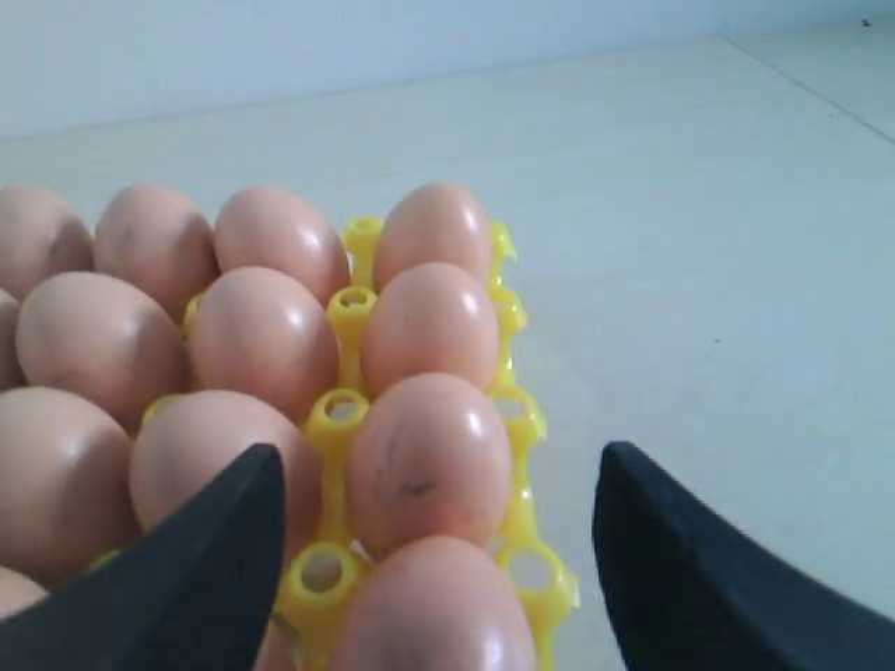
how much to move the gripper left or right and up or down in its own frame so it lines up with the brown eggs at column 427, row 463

Left 0.3 centimetres and down 2.0 centimetres

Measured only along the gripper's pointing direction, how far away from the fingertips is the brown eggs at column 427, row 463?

3.9 centimetres

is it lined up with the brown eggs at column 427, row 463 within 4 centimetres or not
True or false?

True

